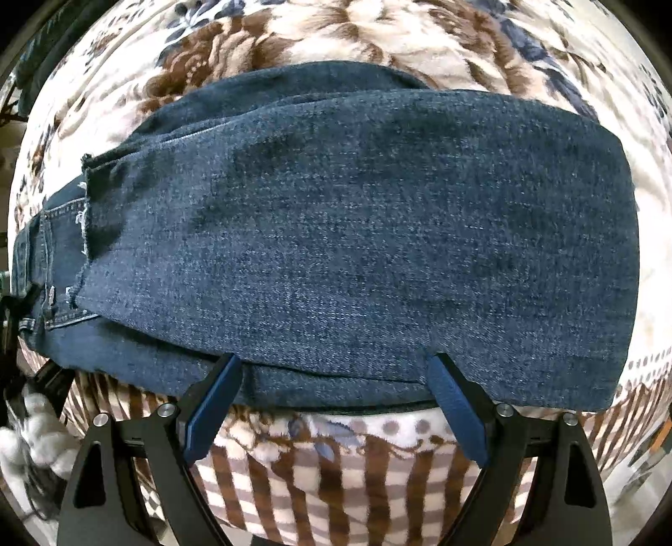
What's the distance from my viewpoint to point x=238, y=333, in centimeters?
Depth: 11.9 cm.
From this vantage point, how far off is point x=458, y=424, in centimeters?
Roughly 7.3 cm.
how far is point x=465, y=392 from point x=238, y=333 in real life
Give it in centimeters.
About 10.3 cm.
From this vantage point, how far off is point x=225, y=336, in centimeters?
About 12.0 cm.
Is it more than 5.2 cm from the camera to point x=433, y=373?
Yes.
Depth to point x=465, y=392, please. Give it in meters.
About 0.075 m from the camera.
